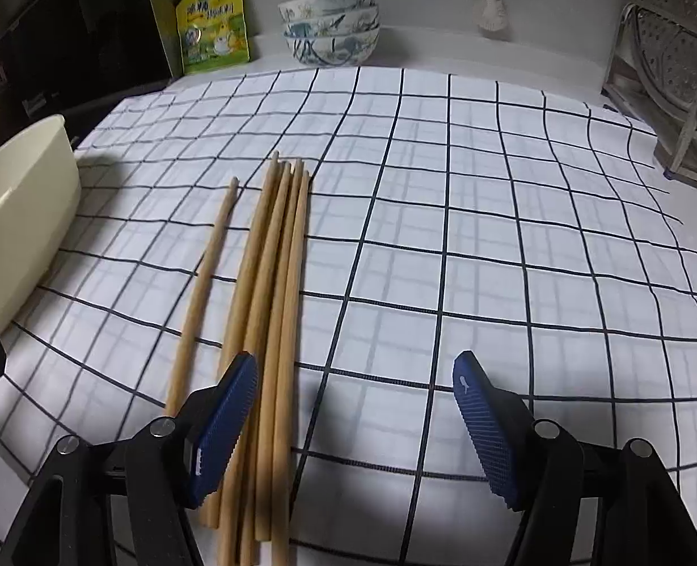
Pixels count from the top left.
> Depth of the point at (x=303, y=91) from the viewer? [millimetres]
319 mm
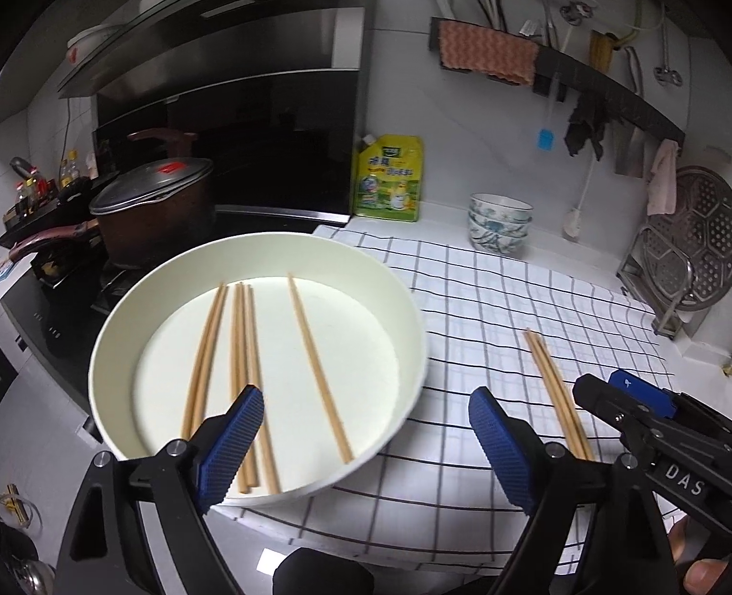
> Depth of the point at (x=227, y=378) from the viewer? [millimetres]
230 mm
